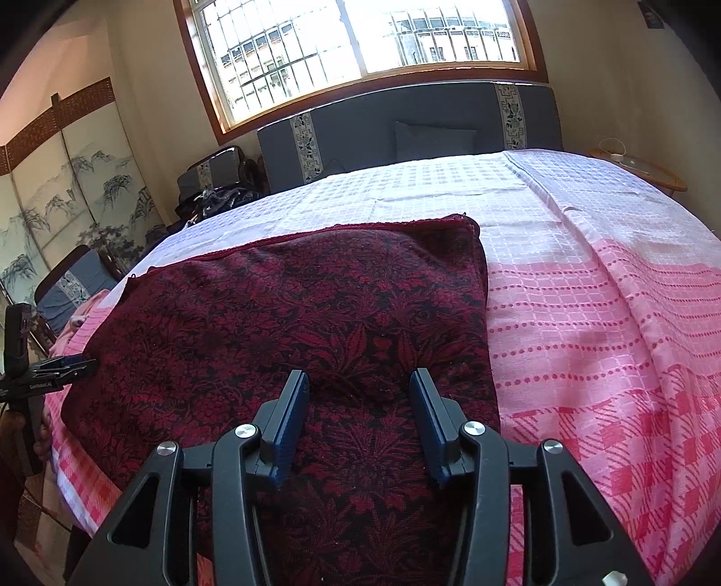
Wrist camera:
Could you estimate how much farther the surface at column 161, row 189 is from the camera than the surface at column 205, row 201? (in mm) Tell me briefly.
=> Around 581 millimetres, I think.
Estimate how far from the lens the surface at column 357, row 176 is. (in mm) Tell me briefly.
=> 564 millimetres.
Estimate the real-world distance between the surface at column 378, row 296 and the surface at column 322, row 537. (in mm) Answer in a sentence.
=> The distance is about 123 millimetres.
